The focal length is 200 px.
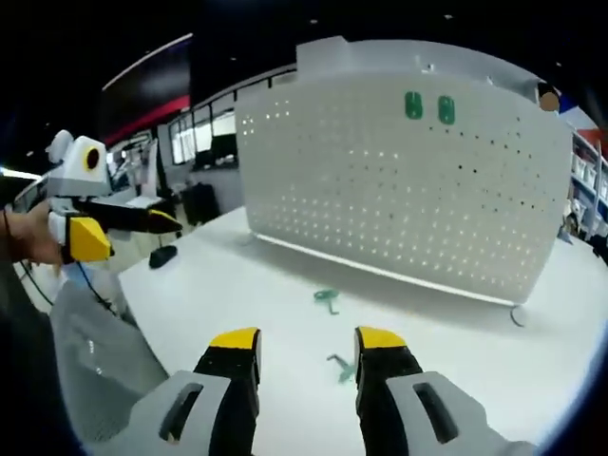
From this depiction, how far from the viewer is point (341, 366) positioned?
221 millimetres

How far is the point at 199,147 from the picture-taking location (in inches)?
180.17

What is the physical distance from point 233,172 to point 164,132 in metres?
4.402

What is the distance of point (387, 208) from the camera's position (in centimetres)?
32.3

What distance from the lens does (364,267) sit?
39.9cm

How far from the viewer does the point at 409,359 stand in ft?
0.208

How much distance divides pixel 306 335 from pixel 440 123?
0.372m

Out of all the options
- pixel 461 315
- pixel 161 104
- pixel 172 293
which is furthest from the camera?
pixel 161 104

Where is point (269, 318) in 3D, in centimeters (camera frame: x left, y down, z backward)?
(6.1, 13.5, -30.1)

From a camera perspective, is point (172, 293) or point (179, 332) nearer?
point (179, 332)

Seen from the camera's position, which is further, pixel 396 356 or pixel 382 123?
pixel 382 123

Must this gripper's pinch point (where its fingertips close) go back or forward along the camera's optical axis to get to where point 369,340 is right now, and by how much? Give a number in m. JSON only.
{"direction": "back", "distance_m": 0.043}

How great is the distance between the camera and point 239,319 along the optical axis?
297mm

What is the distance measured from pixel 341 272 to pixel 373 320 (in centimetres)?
13.4

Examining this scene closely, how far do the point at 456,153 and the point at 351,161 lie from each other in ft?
0.585

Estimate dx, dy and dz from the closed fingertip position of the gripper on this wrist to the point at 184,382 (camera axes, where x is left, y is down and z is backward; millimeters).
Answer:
(54, -5, 82)

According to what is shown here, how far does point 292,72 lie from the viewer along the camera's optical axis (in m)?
2.837

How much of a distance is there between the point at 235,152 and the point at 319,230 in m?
2.782

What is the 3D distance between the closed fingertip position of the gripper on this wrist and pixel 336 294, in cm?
22.0

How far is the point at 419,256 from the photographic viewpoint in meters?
0.323

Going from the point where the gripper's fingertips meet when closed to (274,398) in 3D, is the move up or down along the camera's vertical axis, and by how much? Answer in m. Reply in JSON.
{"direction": "down", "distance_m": 0.142}

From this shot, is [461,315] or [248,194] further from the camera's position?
[248,194]

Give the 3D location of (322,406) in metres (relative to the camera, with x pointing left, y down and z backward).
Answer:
(-0.017, 0.199, -0.171)

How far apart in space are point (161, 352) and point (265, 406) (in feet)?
0.627

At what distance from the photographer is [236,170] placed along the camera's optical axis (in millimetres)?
2194

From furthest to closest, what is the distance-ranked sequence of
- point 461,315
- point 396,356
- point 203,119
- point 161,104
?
point 203,119 → point 161,104 → point 461,315 → point 396,356

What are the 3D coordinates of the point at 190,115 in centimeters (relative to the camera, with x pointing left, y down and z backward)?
(333.3, -341.0, -427.0)
